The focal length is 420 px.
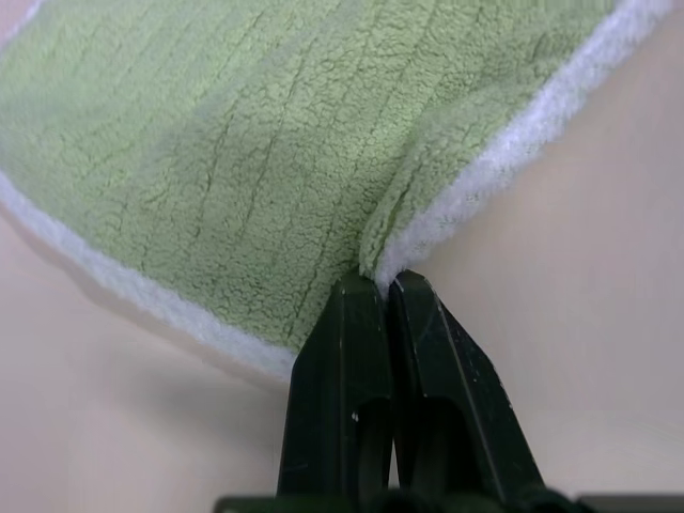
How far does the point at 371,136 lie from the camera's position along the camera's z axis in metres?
0.10

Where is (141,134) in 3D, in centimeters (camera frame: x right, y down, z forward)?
(-5.7, -3.5, 12.2)

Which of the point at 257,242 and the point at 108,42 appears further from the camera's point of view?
the point at 108,42

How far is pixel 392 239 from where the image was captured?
8.6 centimetres

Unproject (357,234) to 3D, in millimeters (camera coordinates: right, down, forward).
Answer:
(4, -5, 96)

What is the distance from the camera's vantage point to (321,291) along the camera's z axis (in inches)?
3.81

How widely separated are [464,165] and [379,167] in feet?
0.07

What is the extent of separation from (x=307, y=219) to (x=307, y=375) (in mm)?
44

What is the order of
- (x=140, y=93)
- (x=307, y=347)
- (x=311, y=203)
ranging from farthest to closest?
(x=140, y=93)
(x=311, y=203)
(x=307, y=347)

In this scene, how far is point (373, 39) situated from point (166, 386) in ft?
0.36

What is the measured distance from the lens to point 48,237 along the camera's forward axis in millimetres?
125

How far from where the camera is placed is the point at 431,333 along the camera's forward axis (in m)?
0.07

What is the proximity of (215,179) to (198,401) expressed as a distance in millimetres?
61

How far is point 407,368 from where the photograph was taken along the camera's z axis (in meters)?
0.07

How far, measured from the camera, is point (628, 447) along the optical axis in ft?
0.32

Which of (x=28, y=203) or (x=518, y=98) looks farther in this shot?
(x=28, y=203)

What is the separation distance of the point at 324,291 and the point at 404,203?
0.03 m

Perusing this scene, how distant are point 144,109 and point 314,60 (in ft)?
0.18

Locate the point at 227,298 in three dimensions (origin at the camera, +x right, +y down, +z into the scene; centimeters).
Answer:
(-2.8, 1.0, 10.3)

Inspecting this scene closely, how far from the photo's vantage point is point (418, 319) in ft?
0.24

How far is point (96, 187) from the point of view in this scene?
120 millimetres

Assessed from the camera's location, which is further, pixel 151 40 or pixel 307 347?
pixel 151 40

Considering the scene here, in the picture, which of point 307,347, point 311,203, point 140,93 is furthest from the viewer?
point 140,93
